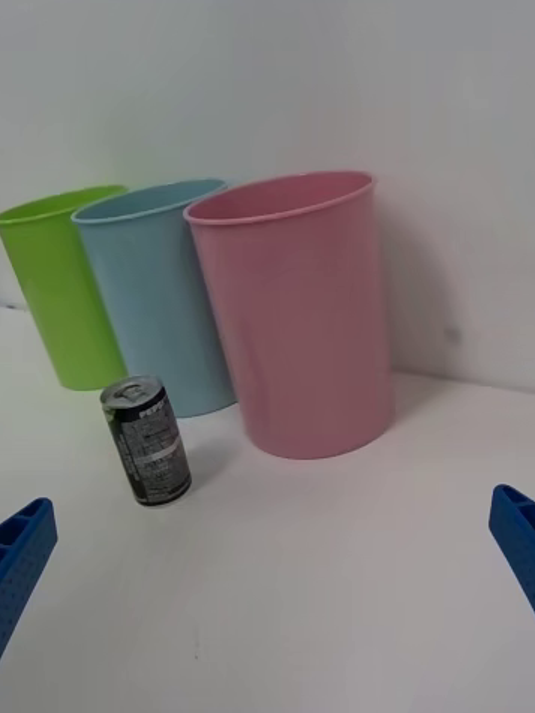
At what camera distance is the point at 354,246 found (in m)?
0.461

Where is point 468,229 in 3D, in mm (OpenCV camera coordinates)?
(181, -114, 526)

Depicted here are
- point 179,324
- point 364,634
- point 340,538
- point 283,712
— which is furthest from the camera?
point 179,324

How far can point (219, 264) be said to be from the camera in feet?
1.539

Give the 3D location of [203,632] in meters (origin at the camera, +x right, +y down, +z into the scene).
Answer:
(-0.042, 0.180, 0.386)

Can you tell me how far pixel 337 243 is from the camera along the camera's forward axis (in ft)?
1.477

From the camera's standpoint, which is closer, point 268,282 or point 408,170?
point 268,282

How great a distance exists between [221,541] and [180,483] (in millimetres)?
72

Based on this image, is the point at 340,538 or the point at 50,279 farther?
the point at 50,279

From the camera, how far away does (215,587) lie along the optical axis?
41.8 centimetres

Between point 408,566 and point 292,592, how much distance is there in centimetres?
8.0

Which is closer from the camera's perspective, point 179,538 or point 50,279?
point 179,538

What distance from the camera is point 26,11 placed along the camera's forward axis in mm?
731

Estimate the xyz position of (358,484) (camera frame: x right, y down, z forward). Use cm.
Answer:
(7.5, 10.6, 48.9)

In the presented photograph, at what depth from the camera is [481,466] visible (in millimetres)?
480

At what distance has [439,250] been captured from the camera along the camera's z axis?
1.809 ft

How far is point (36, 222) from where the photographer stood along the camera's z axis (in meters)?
0.639

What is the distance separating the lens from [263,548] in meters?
0.443

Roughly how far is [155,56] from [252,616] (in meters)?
0.575

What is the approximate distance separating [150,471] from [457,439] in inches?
10.45

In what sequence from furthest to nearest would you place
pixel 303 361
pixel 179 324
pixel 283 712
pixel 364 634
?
pixel 179 324 → pixel 303 361 → pixel 364 634 → pixel 283 712

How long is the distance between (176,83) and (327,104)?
0.640ft

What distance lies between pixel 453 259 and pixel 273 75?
0.250 meters
